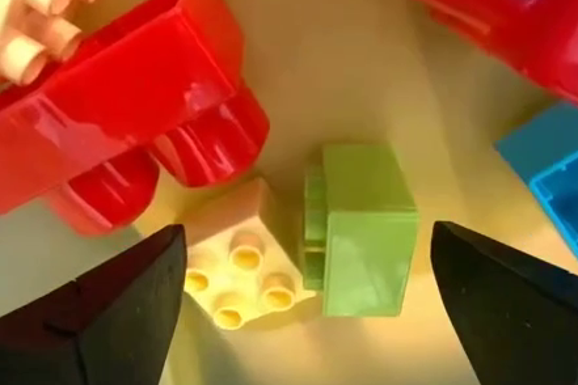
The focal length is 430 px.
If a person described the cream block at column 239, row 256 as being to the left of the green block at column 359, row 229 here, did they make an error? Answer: No.
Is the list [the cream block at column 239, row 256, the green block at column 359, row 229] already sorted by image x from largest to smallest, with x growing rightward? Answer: No.
